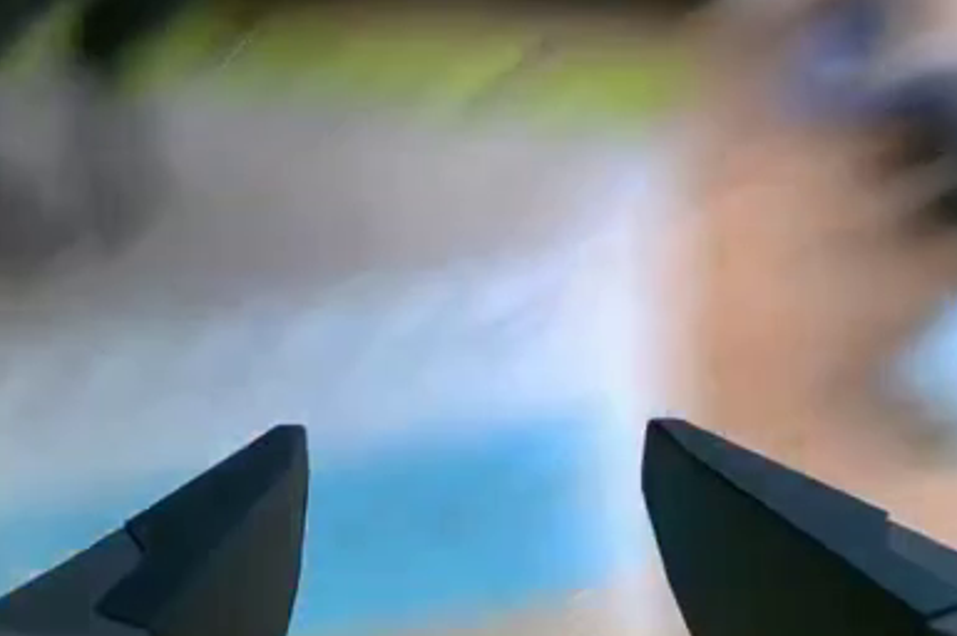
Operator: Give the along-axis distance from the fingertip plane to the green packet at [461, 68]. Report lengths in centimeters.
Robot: 20.7 centimeters
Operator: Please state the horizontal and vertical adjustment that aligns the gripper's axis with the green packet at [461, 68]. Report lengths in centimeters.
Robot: right by 0.7 centimeters, then up by 3.9 centimeters
